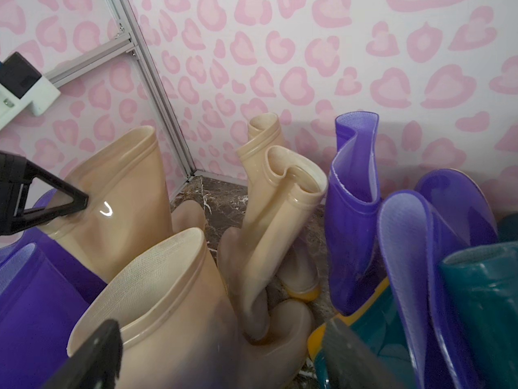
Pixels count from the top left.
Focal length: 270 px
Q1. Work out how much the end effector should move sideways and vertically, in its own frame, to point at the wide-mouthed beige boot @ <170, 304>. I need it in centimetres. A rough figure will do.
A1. left: 4 centimetres; down: 10 centimetres

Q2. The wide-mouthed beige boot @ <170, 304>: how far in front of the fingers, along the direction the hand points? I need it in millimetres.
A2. 97 millimetres

